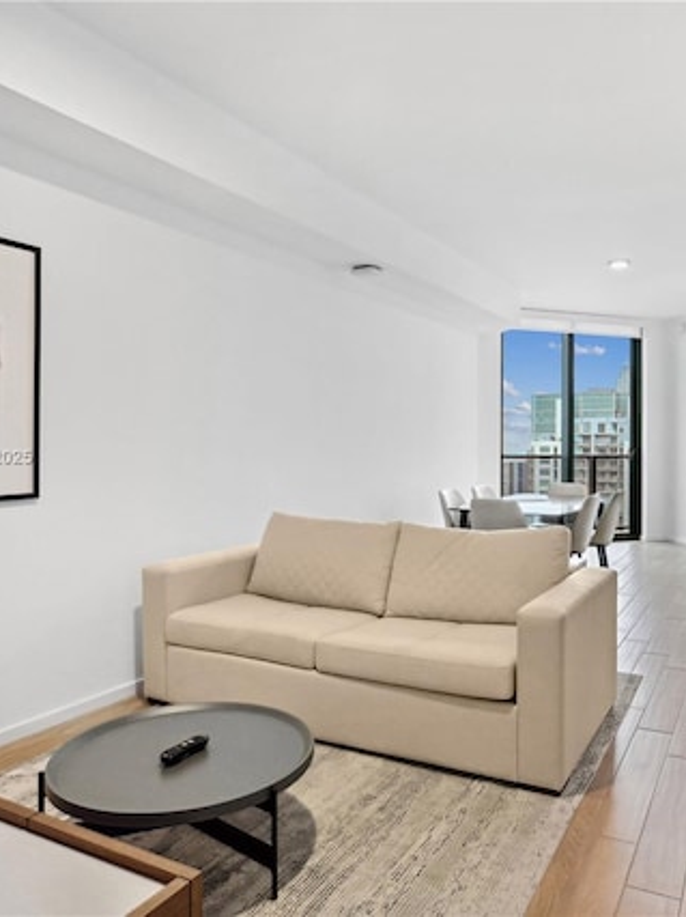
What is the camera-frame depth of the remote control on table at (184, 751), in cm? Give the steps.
Opposite edges: (159, 763), (209, 737)
Physical size across the view: about 16.1 cm
Apparent size = sqrt((209 - 159)^2 + (763 - 737)^2) = 56 px
Focal length: about 750 px
Distance = focal length * physical size / apparent size = 750 * 16.1 / 56 = 215.6 cm
